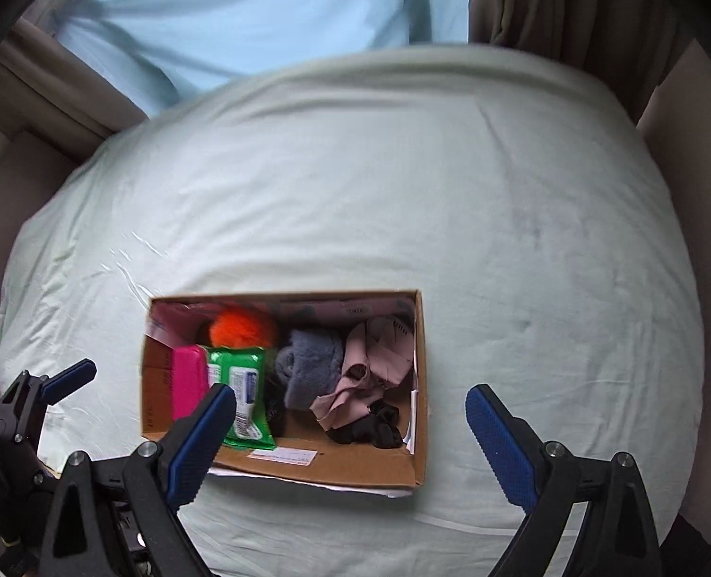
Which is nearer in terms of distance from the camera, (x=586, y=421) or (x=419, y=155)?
(x=586, y=421)

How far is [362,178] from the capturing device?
1.245 ft

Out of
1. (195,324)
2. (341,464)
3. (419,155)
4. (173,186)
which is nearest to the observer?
(341,464)

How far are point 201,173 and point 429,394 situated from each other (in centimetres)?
51.9

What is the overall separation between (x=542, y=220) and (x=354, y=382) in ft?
1.001

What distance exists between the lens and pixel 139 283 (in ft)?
1.363

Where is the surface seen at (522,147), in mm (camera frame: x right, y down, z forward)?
(249, -216, 347)

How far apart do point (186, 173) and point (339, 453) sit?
0.546 meters

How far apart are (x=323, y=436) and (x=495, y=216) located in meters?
0.329

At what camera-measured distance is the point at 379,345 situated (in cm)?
28.0

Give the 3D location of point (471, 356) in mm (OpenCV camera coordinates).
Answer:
(125, 72, 290)

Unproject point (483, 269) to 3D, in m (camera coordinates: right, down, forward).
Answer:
(0.148, -0.024, 0.314)

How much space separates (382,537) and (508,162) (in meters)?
0.507

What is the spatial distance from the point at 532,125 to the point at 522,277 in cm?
27.5

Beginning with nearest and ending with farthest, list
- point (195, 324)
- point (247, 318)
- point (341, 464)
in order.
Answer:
point (341, 464)
point (247, 318)
point (195, 324)

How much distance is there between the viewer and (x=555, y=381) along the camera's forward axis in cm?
25.8

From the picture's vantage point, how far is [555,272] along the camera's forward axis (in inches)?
11.53

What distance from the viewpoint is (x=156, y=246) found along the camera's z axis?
1.413 ft

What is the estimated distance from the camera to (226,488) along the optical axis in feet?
0.934

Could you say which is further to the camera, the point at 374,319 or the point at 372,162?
the point at 372,162

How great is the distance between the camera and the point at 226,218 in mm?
408

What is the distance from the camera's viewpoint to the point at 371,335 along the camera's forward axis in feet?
0.936

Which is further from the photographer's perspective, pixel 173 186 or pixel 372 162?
pixel 173 186
